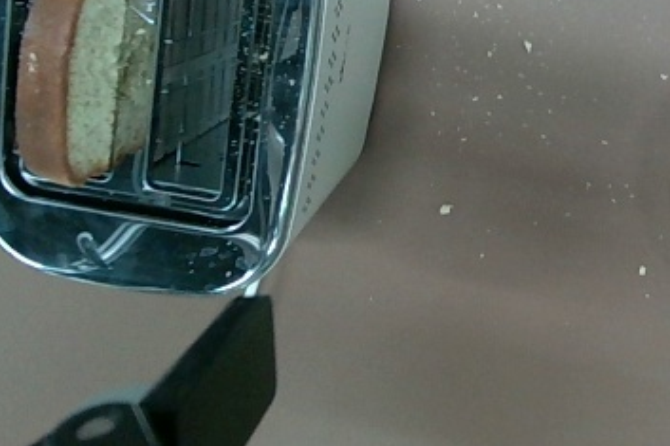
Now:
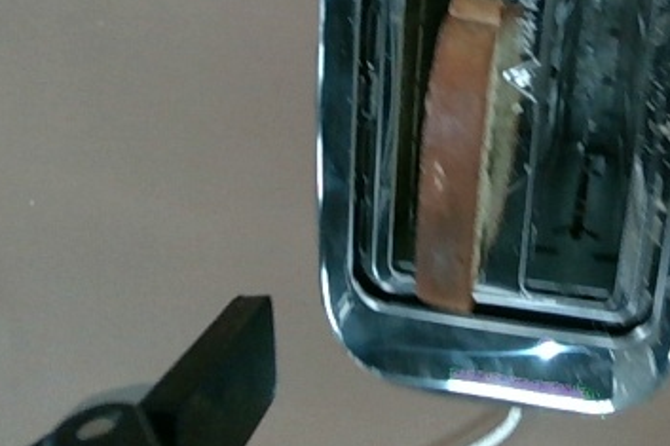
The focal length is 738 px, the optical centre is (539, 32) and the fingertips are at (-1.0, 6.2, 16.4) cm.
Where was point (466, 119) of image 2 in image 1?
[60, 20]
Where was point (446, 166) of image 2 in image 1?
[39, 54]
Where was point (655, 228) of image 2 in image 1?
[252, 136]
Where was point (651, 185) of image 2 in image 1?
[249, 100]
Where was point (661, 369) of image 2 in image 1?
[260, 258]
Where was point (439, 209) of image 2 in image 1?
[32, 89]
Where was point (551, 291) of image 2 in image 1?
[172, 189]
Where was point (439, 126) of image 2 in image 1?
[37, 24]
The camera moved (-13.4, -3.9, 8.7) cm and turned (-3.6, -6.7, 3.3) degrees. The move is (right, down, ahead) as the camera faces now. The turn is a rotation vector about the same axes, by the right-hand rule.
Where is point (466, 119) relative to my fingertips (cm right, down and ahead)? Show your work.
Match in image 1: (60, 20)
Lens distortion: small
Without the rotation = (60, 20) rotated by (3.6, 6.7, -3.3) degrees = (173, -1)
Shift in x = 173 - 466 = -293 px
Pixels from centre = 173 - 539 = -366 px
Depth = (focal length * move right - pixels from centre * move ahead) / shift = (738 * (-13.4) - (-366) * 8.7) / (-293) = (-9889.2 - (-3184.2)) / (-293) = -6705 / (-293) = 22.9 cm
Right of the camera = (x - centre x) * depth / focal length = (466 - 539) * 22.9 / 738 = -2.3 cm
Down from the camera = (y - centre y) * depth / focal length = (119 - 32) * 22.9 / 738 = 2.7 cm
From the fingertips = (right, down, depth) - fingertips = (-2.3, 2.7, 22.9) - (-1.0, 6.2, 16.4) = (-1.3, -3.5, 6.5) cm
Between the fingers? no
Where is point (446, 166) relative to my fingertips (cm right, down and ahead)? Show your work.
Match in image 1: (39, 54)
Lens distortion: small
Without the rotation = (39, 54) rotated by (3.6, 6.7, -3.3) degrees = (157, 32)
Shift in x = 157 - 446 = -289 px
Pixels from centre = 157 - 539 = -382 px
Depth = (focal length * move right - pixels from centre * move ahead) / shift = (738 * (-13.4) - (-382) * 8.7) / (-289) = (-9889.2 - (-3323.4)) / (-289) = -6565.8 / (-289) = 22.7 cm
Right of the camera = (x - centre x) * depth / focal length = (446 - 539) * 22.7 / 738 = -2.9 cm
Down from the camera = (y - centre y) * depth / focal length = (166 - 32) * 22.7 / 738 = 4.1 cm
From the fingertips = (right, down, depth) - fingertips = (-2.9, 4.1, 22.7) - (-1.0, 6.2, 16.4) = (-1.9, -2.1, 6.3) cm
Between the fingers? no
